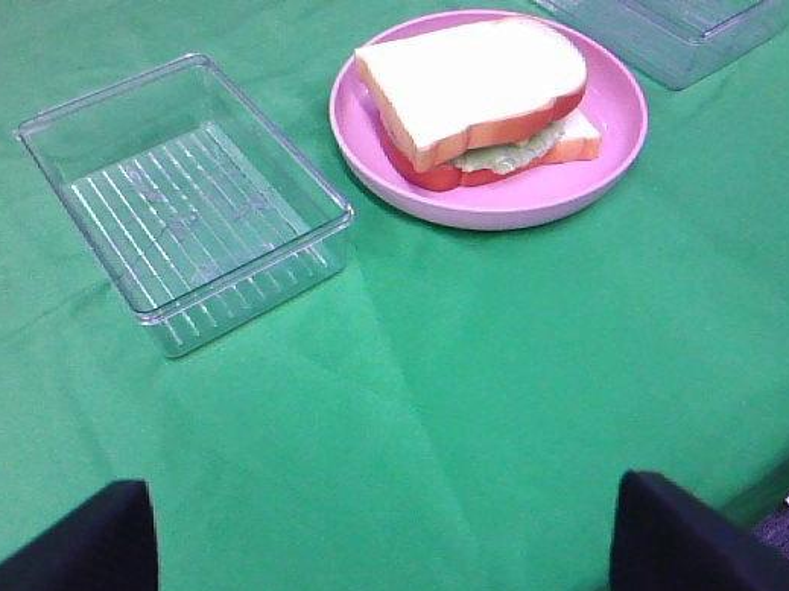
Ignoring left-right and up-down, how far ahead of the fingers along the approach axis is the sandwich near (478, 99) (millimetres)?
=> About 392mm.
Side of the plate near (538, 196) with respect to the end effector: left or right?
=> Confirmed: right.
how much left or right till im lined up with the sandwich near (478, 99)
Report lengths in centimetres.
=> I'd say 6.6cm to the right.
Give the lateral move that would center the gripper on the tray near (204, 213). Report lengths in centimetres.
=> It comes to 11.0cm to the left.
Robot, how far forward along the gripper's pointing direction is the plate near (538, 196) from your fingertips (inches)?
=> 15.1in in the pointing direction.
